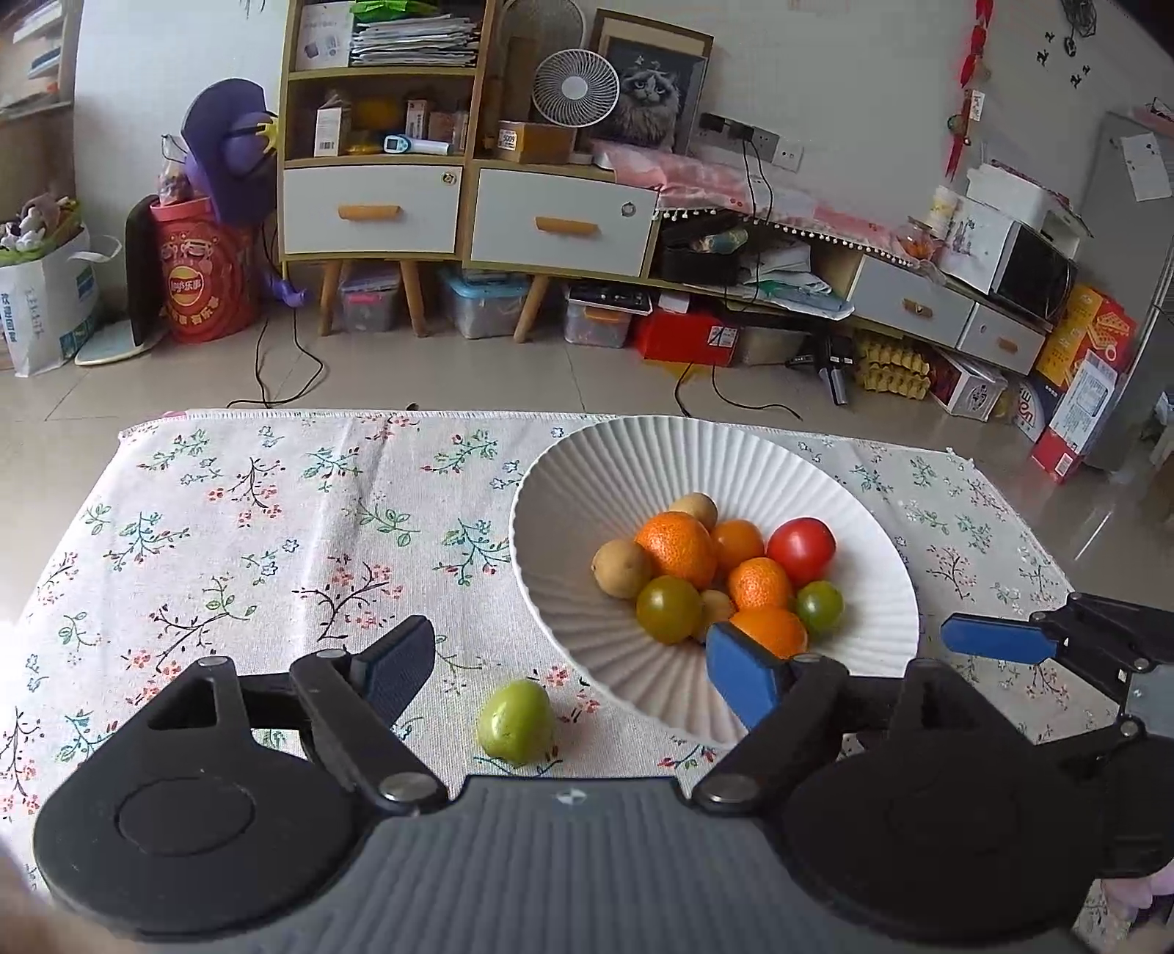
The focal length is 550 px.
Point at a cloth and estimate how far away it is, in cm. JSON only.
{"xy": [263, 538], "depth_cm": 25.7}
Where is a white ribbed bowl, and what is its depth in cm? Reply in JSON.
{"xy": [605, 478], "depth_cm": 28.9}
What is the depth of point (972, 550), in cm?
34.9
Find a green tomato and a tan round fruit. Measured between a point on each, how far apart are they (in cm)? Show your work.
Green tomato: pixel (817, 604), depth ≈ 23.1 cm
Tan round fruit: pixel (621, 568), depth ≈ 22.9 cm
Offset in the image plane ≈ 9.4 cm
Depth offset = 23.1 - 22.9 = 0.2 cm
Distance = √(offset in the image plane² + depth offset²) = √(9.4² + 0.2²) = 9.4 cm
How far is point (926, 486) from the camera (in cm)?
40.8
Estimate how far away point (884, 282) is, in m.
1.119
